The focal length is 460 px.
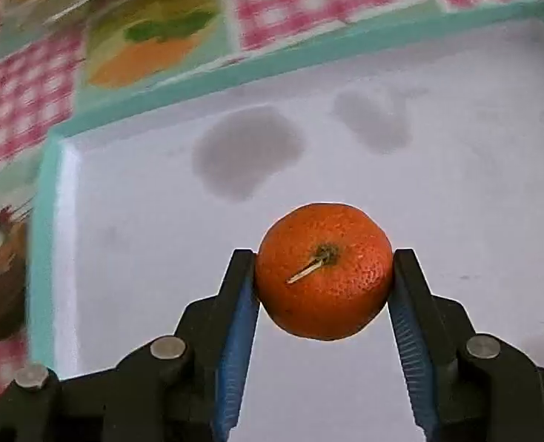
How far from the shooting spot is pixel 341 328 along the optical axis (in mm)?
106

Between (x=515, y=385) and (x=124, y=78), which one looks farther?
(x=124, y=78)

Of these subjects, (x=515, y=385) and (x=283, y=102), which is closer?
(x=515, y=385)

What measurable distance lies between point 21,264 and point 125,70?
143 millimetres

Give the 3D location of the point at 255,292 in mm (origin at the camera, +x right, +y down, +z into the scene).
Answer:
(-4, 18, 114)

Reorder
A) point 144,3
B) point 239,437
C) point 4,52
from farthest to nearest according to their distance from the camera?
point 4,52
point 144,3
point 239,437

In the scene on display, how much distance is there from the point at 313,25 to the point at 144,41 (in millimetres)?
119

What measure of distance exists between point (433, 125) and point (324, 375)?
12.8 cm

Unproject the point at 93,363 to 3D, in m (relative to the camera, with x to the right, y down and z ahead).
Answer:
(-0.094, 0.077, 0.220)

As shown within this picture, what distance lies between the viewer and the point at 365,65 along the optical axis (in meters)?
0.221

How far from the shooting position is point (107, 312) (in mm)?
226

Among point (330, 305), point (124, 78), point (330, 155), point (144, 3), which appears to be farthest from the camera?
point (144, 3)

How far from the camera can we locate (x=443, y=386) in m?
0.072

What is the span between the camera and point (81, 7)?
0.294 meters

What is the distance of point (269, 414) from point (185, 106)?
0.530 ft

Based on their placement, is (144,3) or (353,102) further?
(144,3)

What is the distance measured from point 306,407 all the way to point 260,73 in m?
0.162

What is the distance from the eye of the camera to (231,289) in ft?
0.332

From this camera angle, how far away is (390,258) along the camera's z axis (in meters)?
0.108

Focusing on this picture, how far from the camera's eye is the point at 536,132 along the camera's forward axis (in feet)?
0.629

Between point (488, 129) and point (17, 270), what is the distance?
0.876 ft

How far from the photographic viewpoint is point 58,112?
282 mm

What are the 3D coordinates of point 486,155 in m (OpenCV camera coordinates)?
(0.101, -0.029, 0.196)
